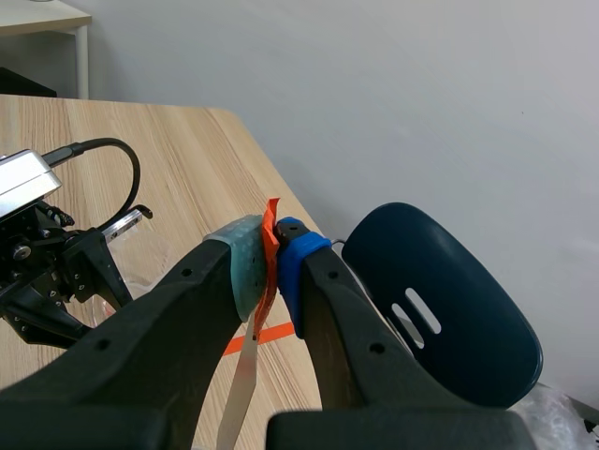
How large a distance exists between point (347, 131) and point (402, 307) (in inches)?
23.67

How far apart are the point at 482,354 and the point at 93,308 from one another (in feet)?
2.07

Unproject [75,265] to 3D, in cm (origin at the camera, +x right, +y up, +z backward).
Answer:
(-17.7, -3.3, -27.9)

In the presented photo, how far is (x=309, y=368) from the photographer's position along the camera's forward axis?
0.51 metres

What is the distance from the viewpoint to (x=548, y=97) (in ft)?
3.11

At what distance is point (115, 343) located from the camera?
0.06 m

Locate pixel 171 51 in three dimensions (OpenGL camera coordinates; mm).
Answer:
(-439, 564, -1191)

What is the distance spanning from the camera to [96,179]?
2.108ft

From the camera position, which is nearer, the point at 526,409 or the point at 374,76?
the point at 374,76

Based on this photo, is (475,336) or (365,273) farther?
(365,273)

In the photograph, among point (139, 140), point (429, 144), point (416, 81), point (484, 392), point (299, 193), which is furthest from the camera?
point (299, 193)

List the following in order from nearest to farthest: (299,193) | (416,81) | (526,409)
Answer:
1. (416,81)
2. (299,193)
3. (526,409)

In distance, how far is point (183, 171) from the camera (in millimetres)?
737

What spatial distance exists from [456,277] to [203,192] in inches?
20.43

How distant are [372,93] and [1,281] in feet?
3.32

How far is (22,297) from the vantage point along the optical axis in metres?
0.25

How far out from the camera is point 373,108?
109.7cm

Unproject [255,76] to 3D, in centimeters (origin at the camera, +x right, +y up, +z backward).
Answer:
(-16.0, 46.3, -115.5)

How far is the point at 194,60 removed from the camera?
1.19m

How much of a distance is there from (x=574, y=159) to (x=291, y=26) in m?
0.88

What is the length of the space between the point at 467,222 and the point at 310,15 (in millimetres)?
805

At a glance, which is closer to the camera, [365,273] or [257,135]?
[365,273]

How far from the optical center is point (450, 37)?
0.94m
